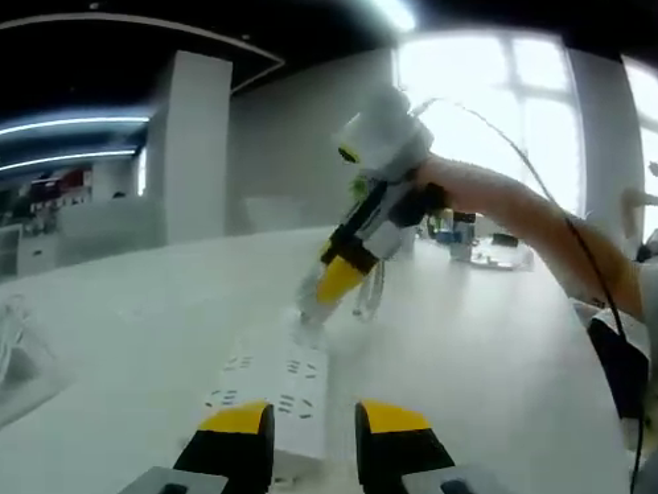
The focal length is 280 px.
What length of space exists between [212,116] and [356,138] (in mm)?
2669

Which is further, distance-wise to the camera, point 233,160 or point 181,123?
point 233,160

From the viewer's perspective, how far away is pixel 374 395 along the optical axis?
19.7 cm

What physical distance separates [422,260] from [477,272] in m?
0.140

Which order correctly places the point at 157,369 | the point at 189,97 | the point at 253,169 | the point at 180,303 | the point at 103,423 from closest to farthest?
the point at 103,423 → the point at 157,369 → the point at 180,303 → the point at 189,97 → the point at 253,169

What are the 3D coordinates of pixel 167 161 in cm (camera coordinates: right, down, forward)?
(-140.3, -79.4, 209.9)

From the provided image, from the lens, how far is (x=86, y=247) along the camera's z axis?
75.9 cm

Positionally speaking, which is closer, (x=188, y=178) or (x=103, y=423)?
(x=103, y=423)

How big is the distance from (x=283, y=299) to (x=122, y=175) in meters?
4.198

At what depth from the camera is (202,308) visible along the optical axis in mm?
322

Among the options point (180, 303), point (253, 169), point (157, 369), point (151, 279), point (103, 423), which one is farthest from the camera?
point (253, 169)

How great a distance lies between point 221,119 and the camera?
240.9 centimetres

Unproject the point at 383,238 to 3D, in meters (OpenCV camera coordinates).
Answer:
(0.047, -0.008, 0.237)

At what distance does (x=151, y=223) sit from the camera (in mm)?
939

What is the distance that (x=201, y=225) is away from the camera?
2464mm

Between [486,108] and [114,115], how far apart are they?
4.044m

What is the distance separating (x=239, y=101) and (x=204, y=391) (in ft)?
12.096

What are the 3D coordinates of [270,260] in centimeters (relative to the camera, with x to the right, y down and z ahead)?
(-12.0, 2.8, 56.2)

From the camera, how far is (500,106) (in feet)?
5.316

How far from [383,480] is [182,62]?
2.999m

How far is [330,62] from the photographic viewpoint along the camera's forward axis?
7.783 feet

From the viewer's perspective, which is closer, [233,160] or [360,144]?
[360,144]

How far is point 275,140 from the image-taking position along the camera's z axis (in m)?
2.870
